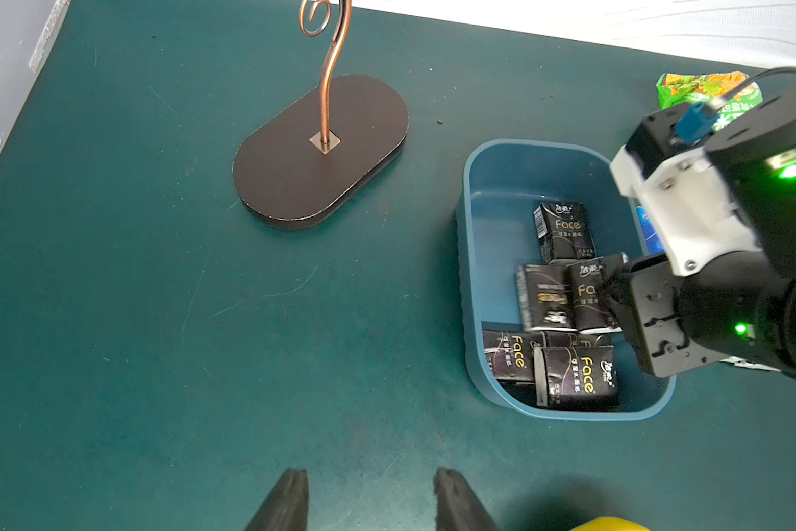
distance, fingertips to the blue-grey storage box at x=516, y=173 (millimetres) = 350
